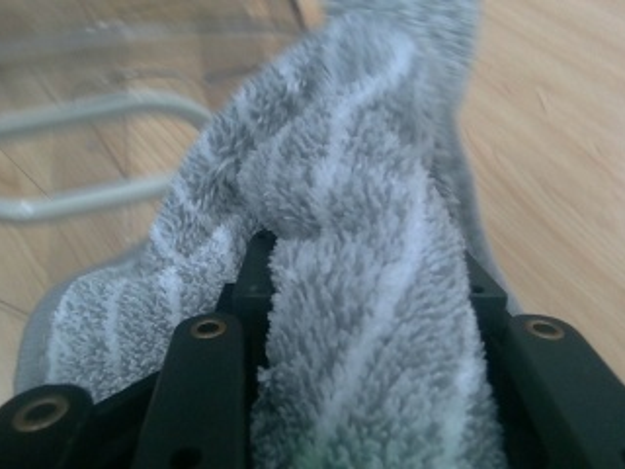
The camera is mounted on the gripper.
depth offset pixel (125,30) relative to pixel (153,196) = 7.2 centimeters
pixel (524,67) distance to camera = 29.0 centimeters
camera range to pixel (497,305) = 7.6 centimeters
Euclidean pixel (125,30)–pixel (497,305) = 34.6 centimeters
